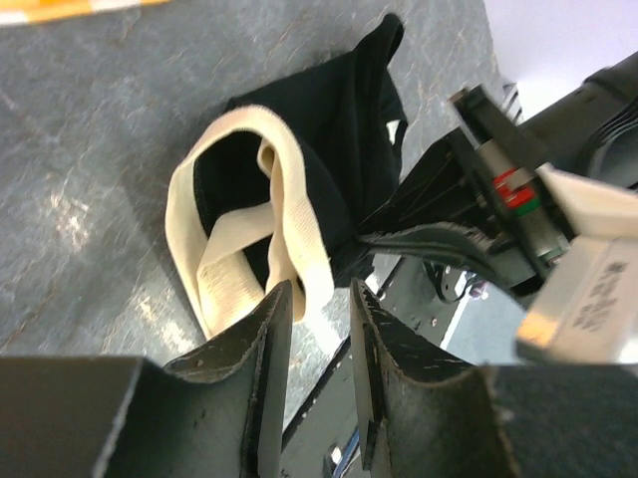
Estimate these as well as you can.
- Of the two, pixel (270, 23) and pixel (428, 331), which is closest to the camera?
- pixel (270, 23)
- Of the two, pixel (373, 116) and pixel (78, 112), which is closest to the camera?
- pixel (78, 112)
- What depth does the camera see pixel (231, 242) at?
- 195 mm
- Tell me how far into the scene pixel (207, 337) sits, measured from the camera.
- 208 mm
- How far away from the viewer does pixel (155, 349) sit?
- 190 mm
